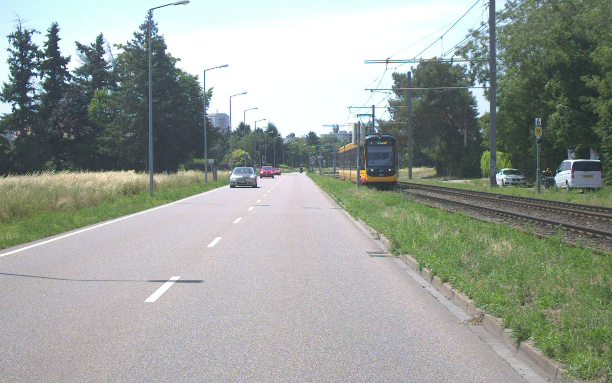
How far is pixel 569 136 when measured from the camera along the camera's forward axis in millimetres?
71873

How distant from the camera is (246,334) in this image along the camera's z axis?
10082 mm

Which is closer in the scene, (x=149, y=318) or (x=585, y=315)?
(x=585, y=315)

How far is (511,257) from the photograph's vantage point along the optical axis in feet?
49.0

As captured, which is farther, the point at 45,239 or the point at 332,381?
the point at 45,239

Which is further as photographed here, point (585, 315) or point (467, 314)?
point (467, 314)

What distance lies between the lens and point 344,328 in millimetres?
10555

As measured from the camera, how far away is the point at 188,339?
9.75 metres

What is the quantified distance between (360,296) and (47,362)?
535cm

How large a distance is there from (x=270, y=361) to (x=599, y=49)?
205ft

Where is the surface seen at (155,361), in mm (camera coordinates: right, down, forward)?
(-1174, 1364, 8631)

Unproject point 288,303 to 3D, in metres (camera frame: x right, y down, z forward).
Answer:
(-0.17, 1.31, 12.48)

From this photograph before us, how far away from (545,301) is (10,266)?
9.28 m

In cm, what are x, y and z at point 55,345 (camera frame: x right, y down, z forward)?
(-213, 134, 937)

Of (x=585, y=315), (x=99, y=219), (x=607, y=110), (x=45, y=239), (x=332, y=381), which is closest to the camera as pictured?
(x=332, y=381)

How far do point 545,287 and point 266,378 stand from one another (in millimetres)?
3934

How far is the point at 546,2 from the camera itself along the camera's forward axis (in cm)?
7735

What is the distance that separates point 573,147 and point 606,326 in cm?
7180

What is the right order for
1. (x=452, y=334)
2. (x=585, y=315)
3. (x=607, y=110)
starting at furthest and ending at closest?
(x=607, y=110)
(x=452, y=334)
(x=585, y=315)

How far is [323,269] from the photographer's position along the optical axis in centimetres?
1674

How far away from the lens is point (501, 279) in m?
11.7

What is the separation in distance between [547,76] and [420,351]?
7080 cm

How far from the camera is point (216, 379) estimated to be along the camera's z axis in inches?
314
